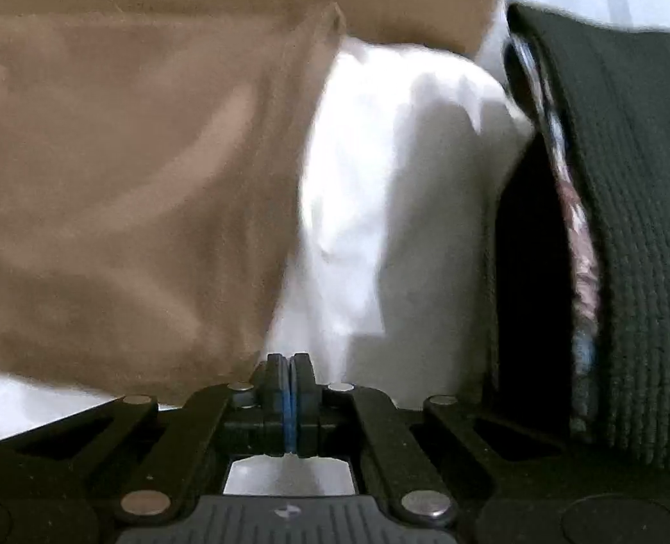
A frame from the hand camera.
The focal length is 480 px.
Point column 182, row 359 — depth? 15.9 cm, roughly.
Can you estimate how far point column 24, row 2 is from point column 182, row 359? They're about 29.8 cm apart.
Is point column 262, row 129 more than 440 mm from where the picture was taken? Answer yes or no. no
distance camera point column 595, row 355 I'd estimate 7.0 cm.
